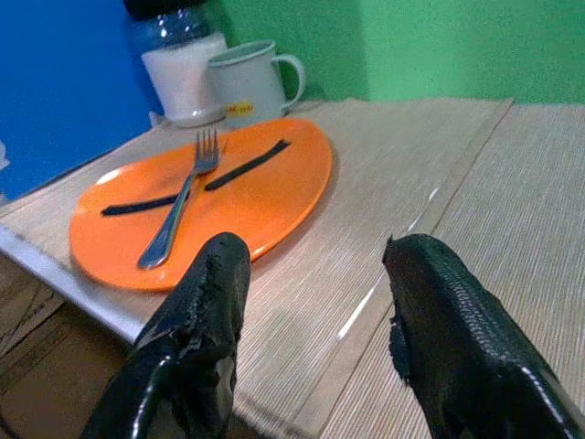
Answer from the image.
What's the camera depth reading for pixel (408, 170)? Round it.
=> 12 inches.
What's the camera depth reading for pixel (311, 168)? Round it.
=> 12 inches.
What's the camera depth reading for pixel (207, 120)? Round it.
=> 19 inches.
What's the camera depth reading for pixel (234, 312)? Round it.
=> 3 inches.
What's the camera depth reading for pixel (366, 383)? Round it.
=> 6 inches.
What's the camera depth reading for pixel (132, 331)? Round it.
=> 9 inches.
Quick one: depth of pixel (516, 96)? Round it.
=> 14 inches.
